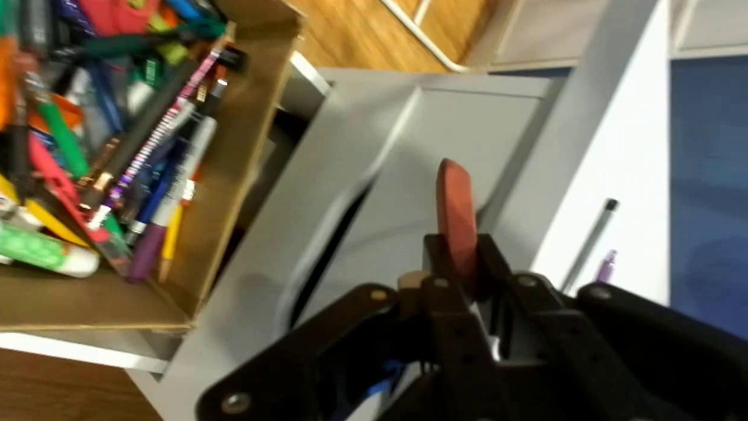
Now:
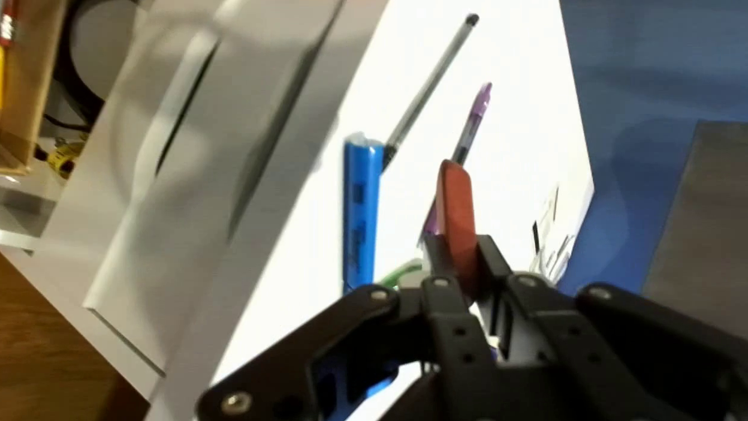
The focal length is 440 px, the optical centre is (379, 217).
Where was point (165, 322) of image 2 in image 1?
out of view
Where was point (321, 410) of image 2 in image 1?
on the gripper
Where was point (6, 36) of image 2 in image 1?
[187, 197]
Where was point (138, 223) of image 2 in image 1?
hidden
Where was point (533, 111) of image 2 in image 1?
[637, 257]
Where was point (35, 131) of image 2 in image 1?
[205, 289]
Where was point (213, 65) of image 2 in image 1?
[354, 222]
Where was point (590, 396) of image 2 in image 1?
on the gripper
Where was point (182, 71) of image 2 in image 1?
[324, 224]
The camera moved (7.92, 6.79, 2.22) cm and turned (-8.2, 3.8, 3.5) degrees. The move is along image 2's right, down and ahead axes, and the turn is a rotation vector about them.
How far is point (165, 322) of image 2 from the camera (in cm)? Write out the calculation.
Match in image 1: out of view, so can't triangulate
Depth ≈ 26.7 cm
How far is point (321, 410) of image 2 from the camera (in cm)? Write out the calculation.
Match in image 1: it moves with the camera, so can't triangulate
Depth ≈ 9.4 cm
